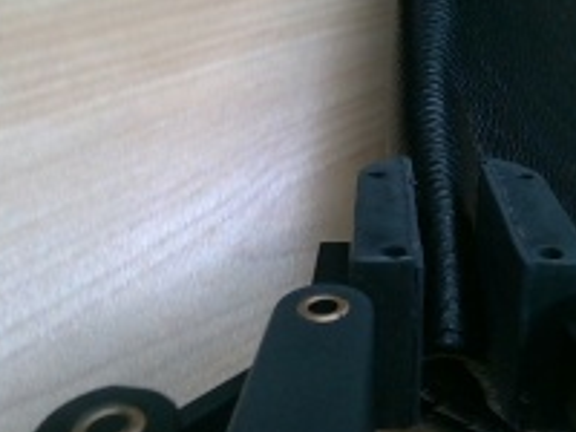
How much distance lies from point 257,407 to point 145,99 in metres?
0.12

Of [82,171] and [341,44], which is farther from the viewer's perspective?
[341,44]

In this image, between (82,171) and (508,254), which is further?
(82,171)

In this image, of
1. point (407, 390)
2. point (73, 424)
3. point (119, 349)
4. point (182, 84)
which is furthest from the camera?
point (182, 84)

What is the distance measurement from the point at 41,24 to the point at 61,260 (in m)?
0.07

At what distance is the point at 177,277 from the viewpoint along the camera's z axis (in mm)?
139

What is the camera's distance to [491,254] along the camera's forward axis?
89 millimetres

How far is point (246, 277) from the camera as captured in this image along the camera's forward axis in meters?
0.14

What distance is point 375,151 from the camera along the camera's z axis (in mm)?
176

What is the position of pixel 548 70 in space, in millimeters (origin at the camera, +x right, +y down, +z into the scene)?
(75, -42, 170)

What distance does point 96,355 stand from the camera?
0.415 ft

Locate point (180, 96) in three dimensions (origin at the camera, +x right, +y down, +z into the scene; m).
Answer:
(-0.027, -0.031, 0.167)

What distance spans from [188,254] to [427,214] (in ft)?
0.19

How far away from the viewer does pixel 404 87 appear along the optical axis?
14.2 centimetres

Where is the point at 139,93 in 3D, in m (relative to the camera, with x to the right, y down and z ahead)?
(-0.037, -0.031, 0.164)

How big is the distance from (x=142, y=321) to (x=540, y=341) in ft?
0.27

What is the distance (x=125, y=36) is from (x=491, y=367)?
0.13 meters

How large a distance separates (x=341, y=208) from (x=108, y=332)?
63 mm

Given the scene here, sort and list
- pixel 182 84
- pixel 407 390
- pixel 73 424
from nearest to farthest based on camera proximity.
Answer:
pixel 73 424, pixel 407 390, pixel 182 84

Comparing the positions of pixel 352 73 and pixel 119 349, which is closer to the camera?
pixel 119 349

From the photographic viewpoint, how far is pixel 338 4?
20.9cm

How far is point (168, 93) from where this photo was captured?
0.17m

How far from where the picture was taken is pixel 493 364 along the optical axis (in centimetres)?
8.6
